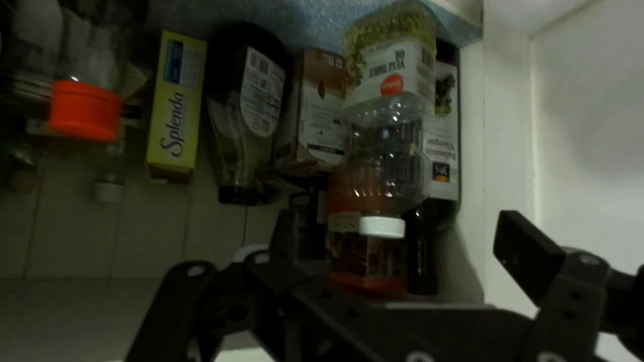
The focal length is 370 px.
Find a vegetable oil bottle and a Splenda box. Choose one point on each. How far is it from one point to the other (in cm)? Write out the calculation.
Vegetable oil bottle: pixel (398, 66), depth: about 31.6 cm
Splenda box: pixel (176, 101), depth: about 39.4 cm
Difference across the image: about 22.2 cm
Depth difference = 39.4 - 31.6 = 7.8 cm
Straight-line distance = sqrt(difference across the image^2 + depth difference^2) = sqrt(22.2^2 + 7.8^2) = 23.5 cm
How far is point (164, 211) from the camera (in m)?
0.468
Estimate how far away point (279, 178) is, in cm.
47.4
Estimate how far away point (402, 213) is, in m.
0.329
